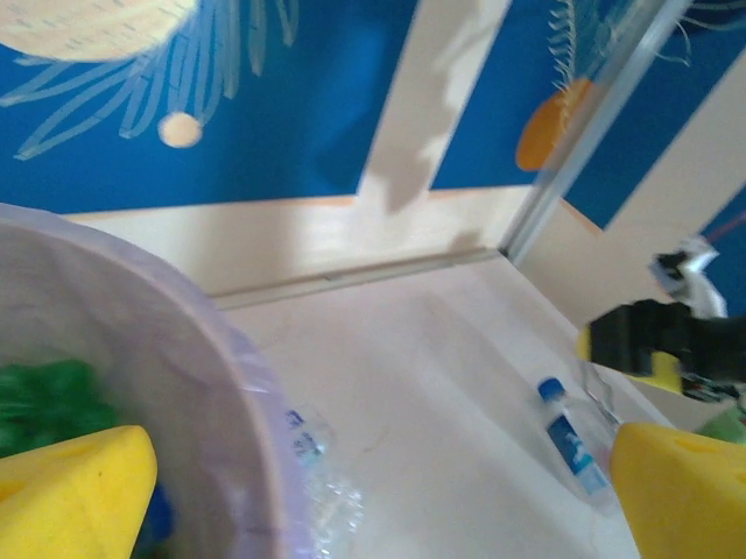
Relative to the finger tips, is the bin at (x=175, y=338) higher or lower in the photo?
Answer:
higher
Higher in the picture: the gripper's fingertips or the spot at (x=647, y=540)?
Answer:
the gripper's fingertips
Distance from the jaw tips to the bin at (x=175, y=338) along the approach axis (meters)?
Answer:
0.08m
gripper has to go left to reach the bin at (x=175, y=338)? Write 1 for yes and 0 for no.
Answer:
1
